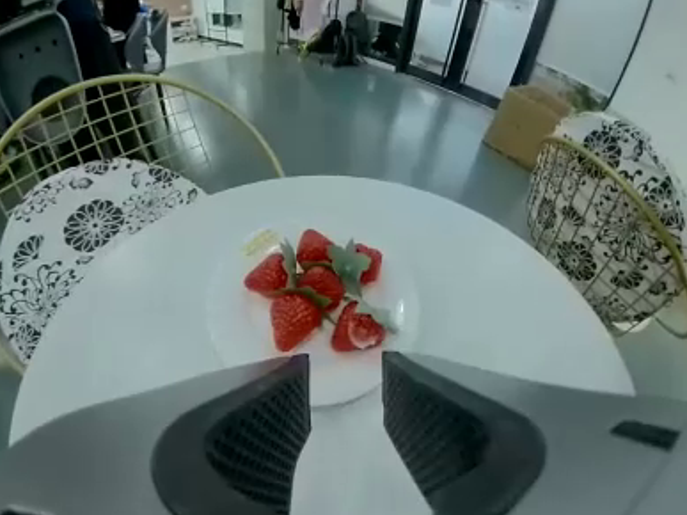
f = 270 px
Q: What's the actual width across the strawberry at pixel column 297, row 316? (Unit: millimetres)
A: Around 30 mm.
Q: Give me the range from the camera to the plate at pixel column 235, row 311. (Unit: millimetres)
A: Around 175 mm.
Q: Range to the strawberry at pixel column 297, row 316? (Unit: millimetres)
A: Around 156 mm.
